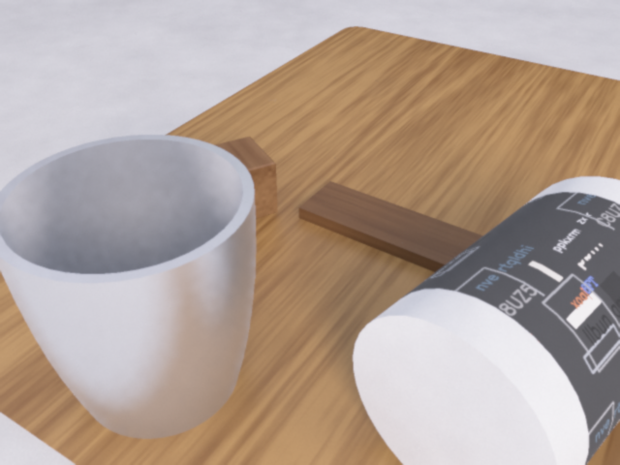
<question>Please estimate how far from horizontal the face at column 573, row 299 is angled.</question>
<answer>22 deg</answer>
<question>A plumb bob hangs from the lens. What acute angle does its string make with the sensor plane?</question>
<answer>37 deg</answer>
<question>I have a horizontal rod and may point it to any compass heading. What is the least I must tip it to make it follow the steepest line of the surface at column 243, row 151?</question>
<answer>0 deg</answer>
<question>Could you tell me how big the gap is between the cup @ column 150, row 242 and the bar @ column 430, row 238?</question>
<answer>0.076 m</answer>
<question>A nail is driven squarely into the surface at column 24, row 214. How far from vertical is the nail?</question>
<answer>89 deg</answer>
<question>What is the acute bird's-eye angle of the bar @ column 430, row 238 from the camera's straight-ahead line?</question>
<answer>56 deg</answer>
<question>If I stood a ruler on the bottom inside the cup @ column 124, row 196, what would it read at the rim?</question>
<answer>0.073 m</answer>
